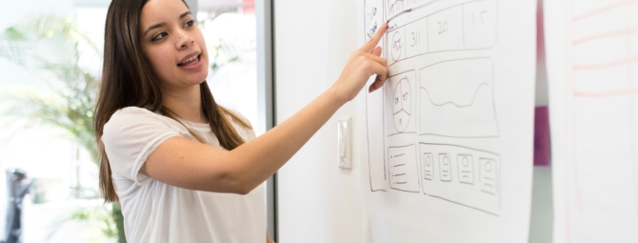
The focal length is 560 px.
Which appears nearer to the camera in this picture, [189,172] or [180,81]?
[189,172]

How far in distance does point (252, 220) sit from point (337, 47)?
0.41 meters

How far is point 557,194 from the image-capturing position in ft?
1.84

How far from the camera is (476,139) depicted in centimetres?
69

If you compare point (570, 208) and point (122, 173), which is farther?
point (122, 173)

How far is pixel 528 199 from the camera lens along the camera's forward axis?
597mm

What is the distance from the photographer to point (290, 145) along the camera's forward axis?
0.88 meters

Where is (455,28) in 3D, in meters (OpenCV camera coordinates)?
(0.18, -0.12, 0.74)

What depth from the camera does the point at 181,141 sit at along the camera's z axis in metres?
0.93

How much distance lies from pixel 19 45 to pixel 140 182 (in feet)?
3.91

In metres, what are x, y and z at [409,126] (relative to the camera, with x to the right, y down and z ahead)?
(0.14, 0.01, 0.87)

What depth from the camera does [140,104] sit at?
108cm

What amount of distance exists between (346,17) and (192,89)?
14.0 inches

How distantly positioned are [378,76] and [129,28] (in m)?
0.48

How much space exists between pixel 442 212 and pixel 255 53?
1192 mm

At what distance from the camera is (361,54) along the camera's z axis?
946 mm

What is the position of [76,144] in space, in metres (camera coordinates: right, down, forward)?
(-0.85, 0.08, 2.00)

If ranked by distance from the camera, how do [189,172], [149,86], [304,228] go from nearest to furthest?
[189,172], [149,86], [304,228]

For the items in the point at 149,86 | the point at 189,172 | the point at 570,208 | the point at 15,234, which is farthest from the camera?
the point at 15,234

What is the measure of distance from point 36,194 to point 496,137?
1.77 meters

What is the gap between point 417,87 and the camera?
2.78 feet

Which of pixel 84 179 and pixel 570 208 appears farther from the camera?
pixel 84 179

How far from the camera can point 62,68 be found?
1961 millimetres
